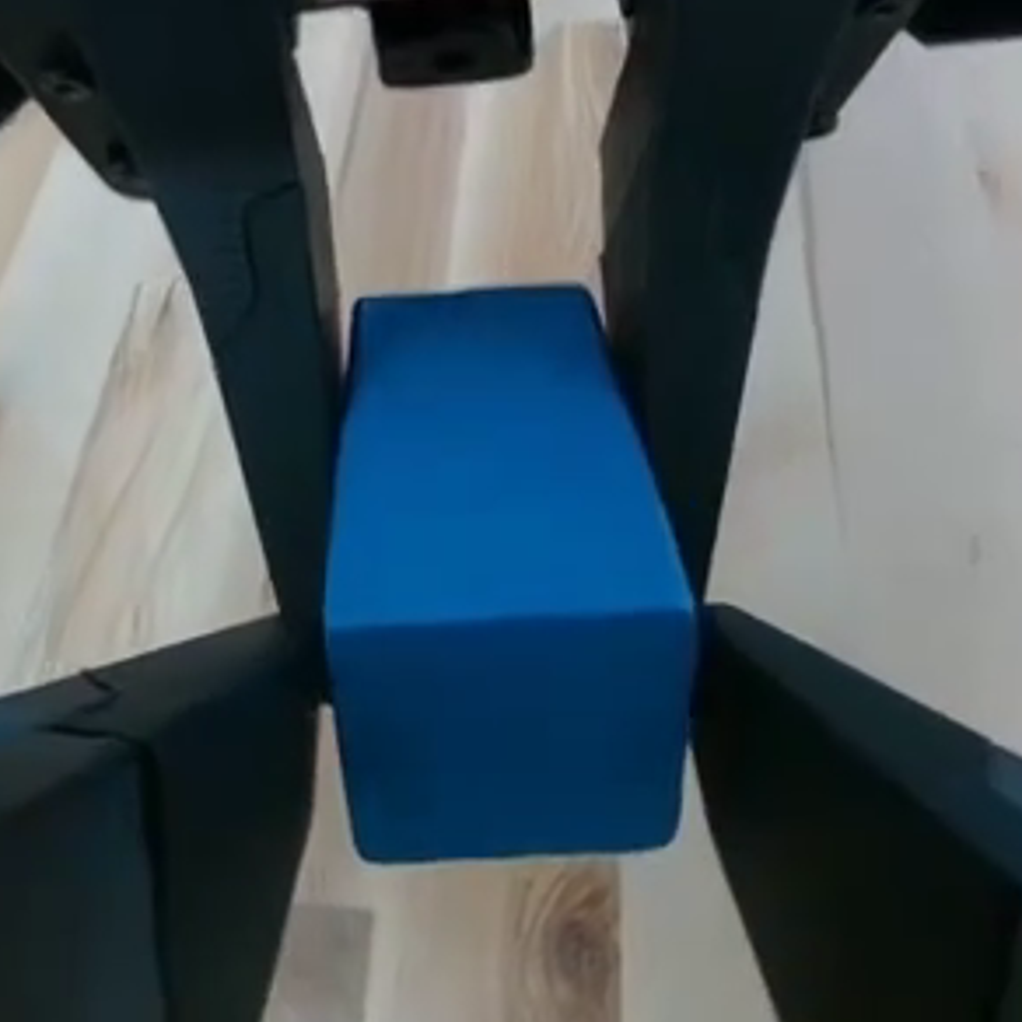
**What gripper opening do I need for the deep blue block @ (509, 596)? Give it in millimeters.**
29 millimetres

**Estimate the camera's range to the deep blue block @ (509, 596). Give it in millimeters.**
Around 93 millimetres.

